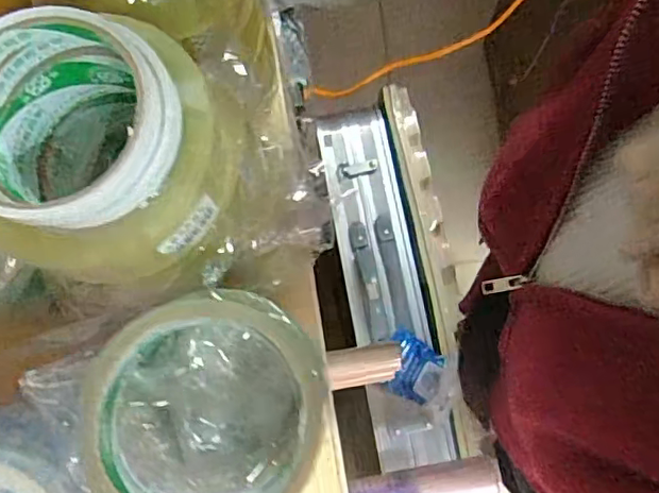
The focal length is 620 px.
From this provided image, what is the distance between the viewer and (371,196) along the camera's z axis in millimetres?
879

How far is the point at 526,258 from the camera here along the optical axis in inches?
15.06

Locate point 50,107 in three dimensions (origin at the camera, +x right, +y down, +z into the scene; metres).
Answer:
(-0.132, -0.066, 0.294)

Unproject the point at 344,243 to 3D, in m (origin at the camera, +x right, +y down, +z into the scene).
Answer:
(0.021, -0.004, 0.852)

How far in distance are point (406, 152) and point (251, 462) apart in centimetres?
71.2

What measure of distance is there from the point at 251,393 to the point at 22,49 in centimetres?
17.5

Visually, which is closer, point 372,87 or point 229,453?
point 229,453

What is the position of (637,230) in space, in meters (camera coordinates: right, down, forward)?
(0.123, -0.007, 0.249)

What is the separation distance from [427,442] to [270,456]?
58.5cm

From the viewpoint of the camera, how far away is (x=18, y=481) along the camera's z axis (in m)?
0.280

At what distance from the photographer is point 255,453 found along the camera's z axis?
0.259m

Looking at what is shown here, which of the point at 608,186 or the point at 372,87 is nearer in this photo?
the point at 608,186

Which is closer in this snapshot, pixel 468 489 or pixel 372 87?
pixel 468 489

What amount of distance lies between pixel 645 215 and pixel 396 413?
1.985 ft

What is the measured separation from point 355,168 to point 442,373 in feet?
1.007

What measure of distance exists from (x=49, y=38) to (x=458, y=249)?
26.92 inches

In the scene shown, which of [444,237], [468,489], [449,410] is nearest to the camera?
[468,489]

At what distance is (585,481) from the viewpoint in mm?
265

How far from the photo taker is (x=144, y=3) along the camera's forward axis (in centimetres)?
32.2

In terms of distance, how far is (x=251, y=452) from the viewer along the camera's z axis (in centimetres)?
25.9

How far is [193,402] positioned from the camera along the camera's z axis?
0.261 metres

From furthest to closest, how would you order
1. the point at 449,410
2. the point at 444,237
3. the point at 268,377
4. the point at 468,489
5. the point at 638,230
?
the point at 444,237, the point at 449,410, the point at 468,489, the point at 268,377, the point at 638,230

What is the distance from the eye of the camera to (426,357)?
806 mm
